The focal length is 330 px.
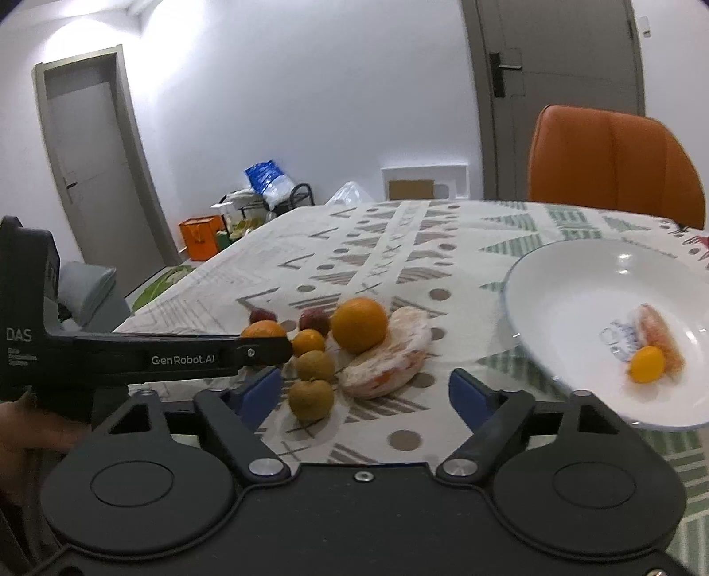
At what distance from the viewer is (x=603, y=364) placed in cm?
17.4

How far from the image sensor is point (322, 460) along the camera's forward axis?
0.167 metres

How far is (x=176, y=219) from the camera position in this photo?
7.992 ft

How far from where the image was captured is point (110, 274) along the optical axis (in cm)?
119.8

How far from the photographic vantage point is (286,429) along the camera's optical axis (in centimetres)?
18.9

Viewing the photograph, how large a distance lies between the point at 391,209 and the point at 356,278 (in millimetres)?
212

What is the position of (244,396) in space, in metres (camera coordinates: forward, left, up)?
(0.099, 0.039, -0.034)

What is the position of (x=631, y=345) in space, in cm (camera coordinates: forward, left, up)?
(17.9, -19.3, -3.8)

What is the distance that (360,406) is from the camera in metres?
0.196

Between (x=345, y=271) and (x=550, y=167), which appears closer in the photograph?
(x=345, y=271)

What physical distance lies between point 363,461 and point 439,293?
6.31 inches

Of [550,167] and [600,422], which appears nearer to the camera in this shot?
[600,422]

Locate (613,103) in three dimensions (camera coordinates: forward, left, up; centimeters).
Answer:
(102.5, -117.6, 89.3)

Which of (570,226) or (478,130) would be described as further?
(478,130)

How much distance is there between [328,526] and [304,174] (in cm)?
201.9

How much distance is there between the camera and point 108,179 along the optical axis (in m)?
1.832

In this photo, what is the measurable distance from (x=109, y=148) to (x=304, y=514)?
111.26 inches

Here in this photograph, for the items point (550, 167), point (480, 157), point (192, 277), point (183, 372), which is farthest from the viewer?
point (480, 157)

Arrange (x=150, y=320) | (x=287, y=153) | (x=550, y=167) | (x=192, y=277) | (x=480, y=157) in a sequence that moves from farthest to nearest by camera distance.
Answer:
(x=287, y=153), (x=480, y=157), (x=550, y=167), (x=192, y=277), (x=150, y=320)

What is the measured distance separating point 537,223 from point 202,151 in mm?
2368

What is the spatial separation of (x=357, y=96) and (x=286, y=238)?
1419 mm

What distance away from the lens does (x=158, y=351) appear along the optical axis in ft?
0.419

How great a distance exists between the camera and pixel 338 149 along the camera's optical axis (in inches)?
67.83
